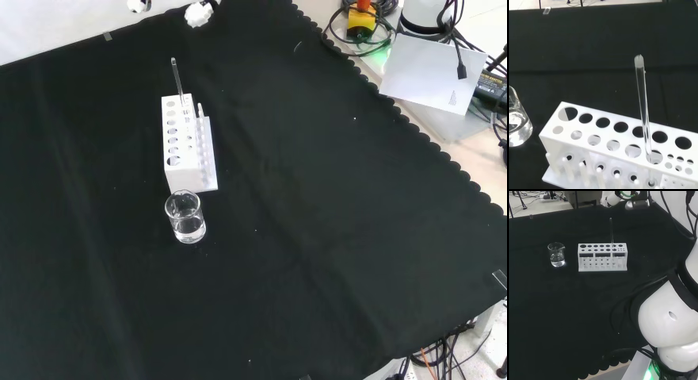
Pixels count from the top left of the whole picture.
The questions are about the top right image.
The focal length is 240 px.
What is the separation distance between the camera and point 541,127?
47.4 centimetres

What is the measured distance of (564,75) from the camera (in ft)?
1.893

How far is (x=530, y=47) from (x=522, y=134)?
1.022ft

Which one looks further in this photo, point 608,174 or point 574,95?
point 574,95

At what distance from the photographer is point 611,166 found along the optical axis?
0.398 meters

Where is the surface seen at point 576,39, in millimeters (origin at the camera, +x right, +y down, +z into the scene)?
(-77, -155, 682)

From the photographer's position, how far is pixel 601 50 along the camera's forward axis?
63.5cm

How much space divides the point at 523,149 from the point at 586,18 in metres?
0.474

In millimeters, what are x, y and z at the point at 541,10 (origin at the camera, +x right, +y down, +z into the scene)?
(-207, -282, 822)

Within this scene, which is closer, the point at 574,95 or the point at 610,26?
the point at 574,95

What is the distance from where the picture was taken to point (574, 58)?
0.621 meters

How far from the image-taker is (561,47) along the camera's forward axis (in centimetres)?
66.1

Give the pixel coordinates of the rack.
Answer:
[620, 142]

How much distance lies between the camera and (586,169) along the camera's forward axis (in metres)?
0.381

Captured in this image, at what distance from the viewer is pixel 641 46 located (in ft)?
2.071

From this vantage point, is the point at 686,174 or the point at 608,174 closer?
the point at 686,174

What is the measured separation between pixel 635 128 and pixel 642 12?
0.508 m

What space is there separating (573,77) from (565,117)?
0.188m

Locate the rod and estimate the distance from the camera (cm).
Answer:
(644, 114), 25.1 cm
